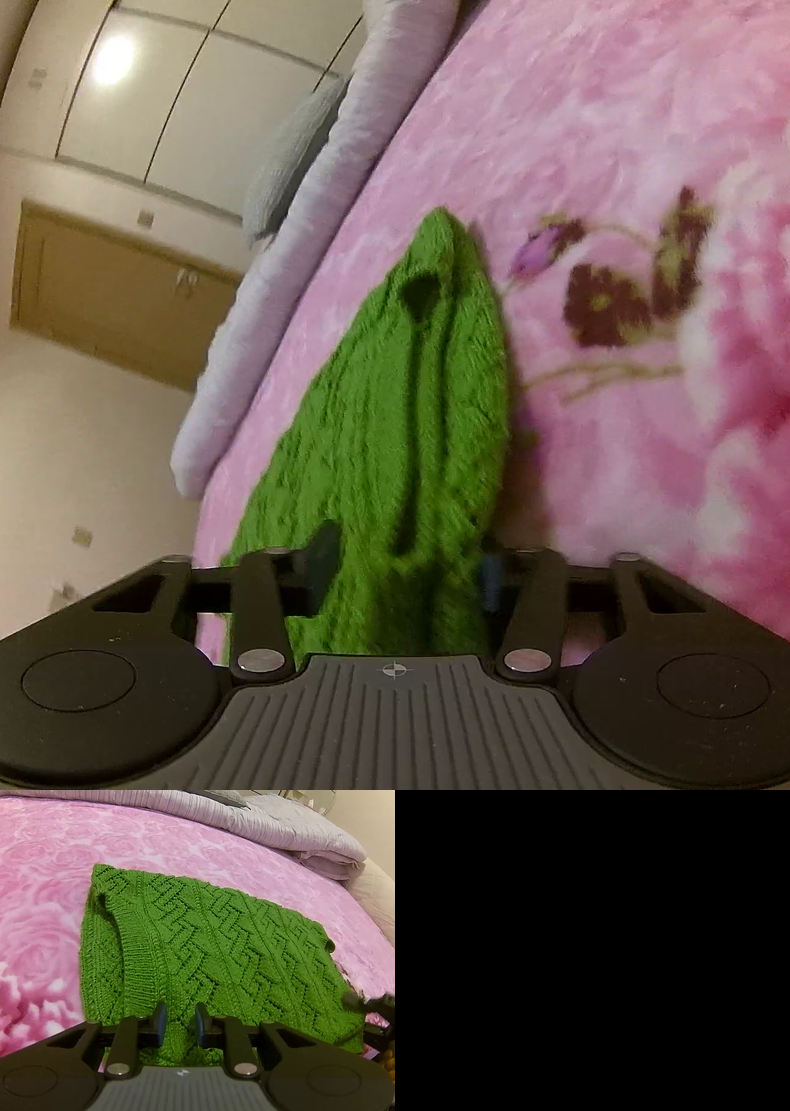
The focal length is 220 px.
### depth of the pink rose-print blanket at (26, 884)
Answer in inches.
8.4 inches.

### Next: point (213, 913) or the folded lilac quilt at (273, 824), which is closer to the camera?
Point (213, 913).

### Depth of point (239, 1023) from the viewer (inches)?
3.7 inches.

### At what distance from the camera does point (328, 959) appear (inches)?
12.0 inches.

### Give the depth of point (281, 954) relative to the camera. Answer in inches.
10.1 inches.

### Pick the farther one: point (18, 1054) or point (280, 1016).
Point (280, 1016).

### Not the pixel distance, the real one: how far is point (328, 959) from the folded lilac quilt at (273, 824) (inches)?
27.3 inches.

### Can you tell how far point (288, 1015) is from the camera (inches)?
7.6 inches.

